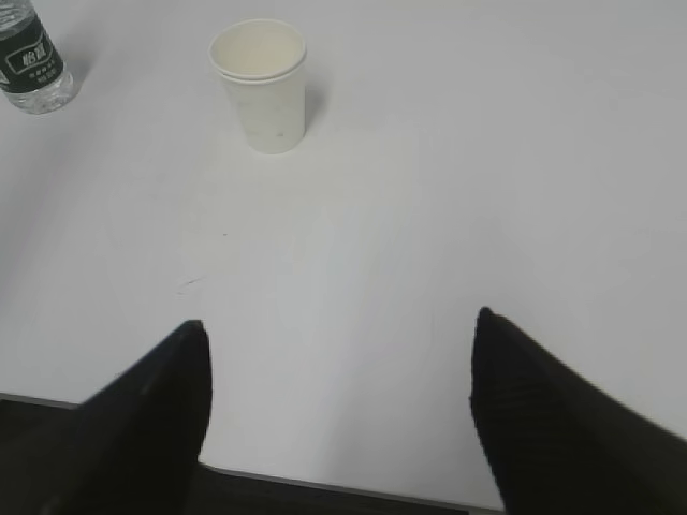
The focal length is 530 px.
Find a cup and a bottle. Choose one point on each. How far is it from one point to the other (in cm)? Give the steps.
Cup: at (261, 83), depth ≈ 38.4 cm
Bottle: at (33, 63), depth ≈ 46.1 cm
Difference across the image ≈ 21.3 cm
Depth difference = 46.1 - 38.4 = 7.7 cm
Total distance = √(difference across the image² + depth difference²) = √(21.3² + 7.7²) = 22.6 cm
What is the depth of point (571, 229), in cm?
40.1
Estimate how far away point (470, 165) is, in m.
0.443
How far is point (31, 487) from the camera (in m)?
0.064
